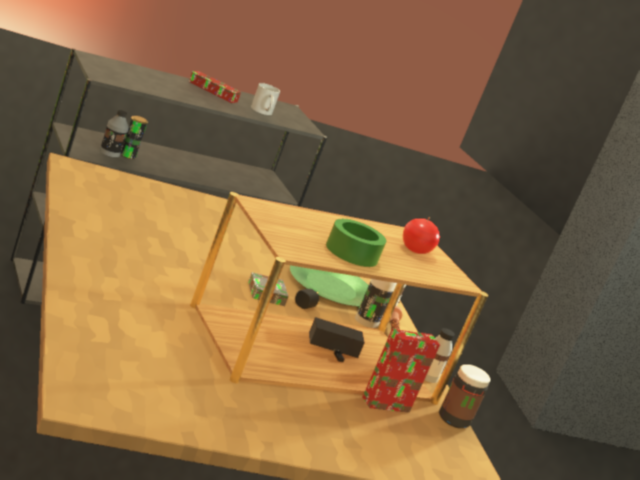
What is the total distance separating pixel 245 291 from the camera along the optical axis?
2473 mm

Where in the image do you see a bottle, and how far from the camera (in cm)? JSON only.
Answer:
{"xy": [374, 303], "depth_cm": 251.4}

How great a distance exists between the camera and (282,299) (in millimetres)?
2466

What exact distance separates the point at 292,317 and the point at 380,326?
22.1cm

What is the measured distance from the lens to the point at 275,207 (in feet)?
7.36

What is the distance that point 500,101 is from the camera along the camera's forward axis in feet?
24.46

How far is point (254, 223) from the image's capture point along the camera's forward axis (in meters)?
2.12

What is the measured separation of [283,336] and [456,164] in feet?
16.92

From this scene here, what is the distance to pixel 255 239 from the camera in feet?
9.10

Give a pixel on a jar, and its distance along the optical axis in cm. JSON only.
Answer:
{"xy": [464, 396], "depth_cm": 221.2}

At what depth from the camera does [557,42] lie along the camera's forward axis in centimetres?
702.2

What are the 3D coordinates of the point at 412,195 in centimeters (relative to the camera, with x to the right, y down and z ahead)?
(52.2, -25.1, 633.7)

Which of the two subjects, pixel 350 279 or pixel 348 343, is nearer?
pixel 348 343

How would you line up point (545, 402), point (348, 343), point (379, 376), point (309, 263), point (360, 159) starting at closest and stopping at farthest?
point (309, 263) → point (379, 376) → point (348, 343) → point (545, 402) → point (360, 159)

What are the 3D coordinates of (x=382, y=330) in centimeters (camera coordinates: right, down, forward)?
(14.0, 20.3, 252.0)

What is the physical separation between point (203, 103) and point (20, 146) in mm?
1588

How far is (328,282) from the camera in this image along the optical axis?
105.48 inches

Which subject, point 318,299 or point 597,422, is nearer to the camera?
point 318,299

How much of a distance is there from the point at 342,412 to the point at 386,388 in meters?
0.10
